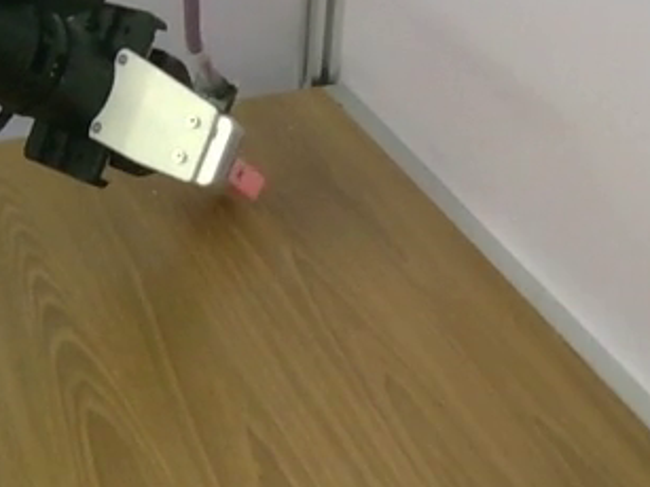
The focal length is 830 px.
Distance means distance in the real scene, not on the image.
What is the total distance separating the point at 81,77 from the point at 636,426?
1.213 feet

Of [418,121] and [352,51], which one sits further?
[352,51]

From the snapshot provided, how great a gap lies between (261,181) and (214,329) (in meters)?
0.158

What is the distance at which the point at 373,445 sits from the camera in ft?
1.496

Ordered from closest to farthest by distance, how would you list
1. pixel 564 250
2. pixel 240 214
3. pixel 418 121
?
1. pixel 564 250
2. pixel 240 214
3. pixel 418 121

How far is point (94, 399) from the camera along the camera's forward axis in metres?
0.469

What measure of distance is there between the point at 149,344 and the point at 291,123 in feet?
0.907

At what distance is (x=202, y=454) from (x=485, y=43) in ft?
1.134

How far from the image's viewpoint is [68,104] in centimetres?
45.5

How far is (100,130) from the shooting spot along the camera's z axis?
468 mm

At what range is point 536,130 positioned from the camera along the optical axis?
1.849 feet

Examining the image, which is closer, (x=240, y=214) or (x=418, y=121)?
(x=240, y=214)

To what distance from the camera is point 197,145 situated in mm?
455

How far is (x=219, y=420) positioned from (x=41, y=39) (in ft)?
0.715

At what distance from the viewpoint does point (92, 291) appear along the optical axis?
21.19 inches

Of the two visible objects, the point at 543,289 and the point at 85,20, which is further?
the point at 543,289

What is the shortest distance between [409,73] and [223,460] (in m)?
0.383

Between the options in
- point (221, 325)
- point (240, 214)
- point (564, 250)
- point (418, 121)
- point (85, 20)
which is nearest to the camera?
point (85, 20)

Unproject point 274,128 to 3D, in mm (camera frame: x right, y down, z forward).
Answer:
(-42, -95, 711)

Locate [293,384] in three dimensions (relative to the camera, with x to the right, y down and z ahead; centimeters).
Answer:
(-1.9, 8.3, 48.7)

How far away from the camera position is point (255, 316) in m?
0.531

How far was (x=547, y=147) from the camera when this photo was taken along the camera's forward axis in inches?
21.87

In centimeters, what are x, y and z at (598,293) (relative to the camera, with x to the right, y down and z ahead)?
(18.2, 3.3, 54.0)
